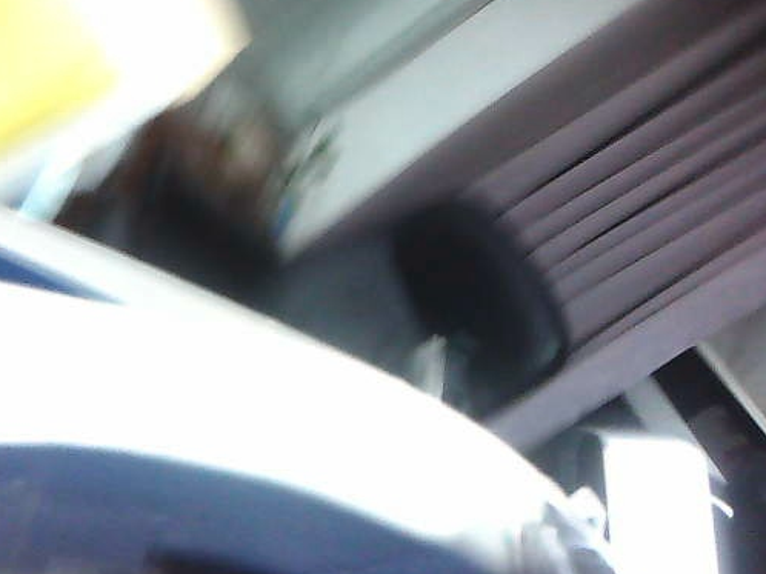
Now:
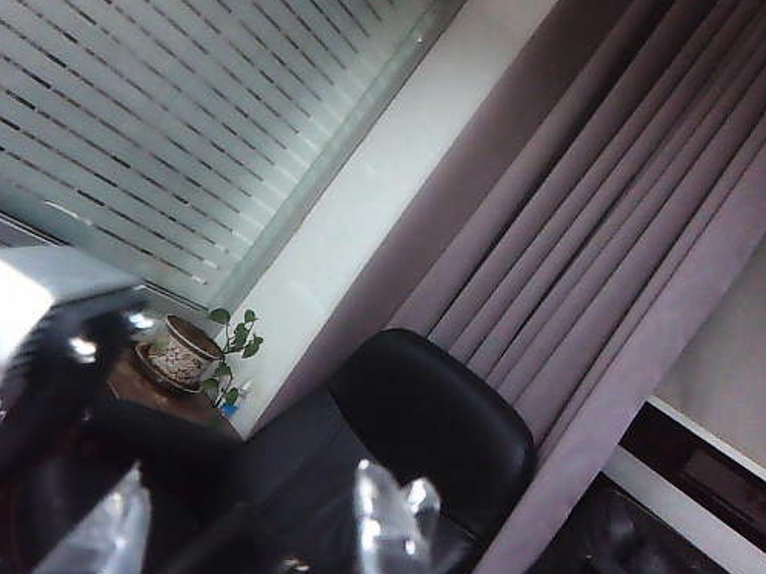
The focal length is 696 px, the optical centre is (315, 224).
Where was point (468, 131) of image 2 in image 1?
[622, 20]
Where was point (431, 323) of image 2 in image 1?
[506, 204]
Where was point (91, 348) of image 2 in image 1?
moved
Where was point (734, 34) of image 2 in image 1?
out of view
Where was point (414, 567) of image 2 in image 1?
on the gripper
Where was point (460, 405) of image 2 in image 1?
[508, 289]
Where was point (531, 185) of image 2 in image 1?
[666, 100]
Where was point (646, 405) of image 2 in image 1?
[694, 350]
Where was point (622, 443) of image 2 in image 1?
[650, 377]
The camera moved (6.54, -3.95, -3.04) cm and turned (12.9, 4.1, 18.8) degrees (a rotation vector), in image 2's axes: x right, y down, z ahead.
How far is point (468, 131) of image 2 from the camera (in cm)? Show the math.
In image 1: (622, 20)
Lens distortion: small
With the camera's turn undone = (622, 20) rotated by (-12.9, -4.1, -18.8) degrees = (500, 110)
Disparity in x = 500 − 468 = 32 px
Pixels from centre = 500 − 315 = 185 px
Depth = (focal length × move right − pixels from centre × move ahead) ÷ disparity = (696 × 6.54 − 185 × (-3.04)) ÷ 32 = (4551.84 − (-562.4)) ÷ 32 = 5114.24 ÷ 32 = 159.8 cm
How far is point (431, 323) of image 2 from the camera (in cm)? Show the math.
In image 1: (506, 204)
Lens distortion: small
With the camera's turn undone = (506, 204) rotated by (-12.9, -4.1, -18.8) degrees = (465, 306)
Disparity in x = 465 − 431 = 34 px
Pixels from centre = 465 − 315 = 150 px
Depth = (focal length × move right − pixels from centre × move ahead) ÷ disparity = (696 × 6.54 − 150 × (-3.04)) ÷ 34 = (4551.84 − (-456)) ÷ 34 = 5007.84 ÷ 34 = 147.3 cm
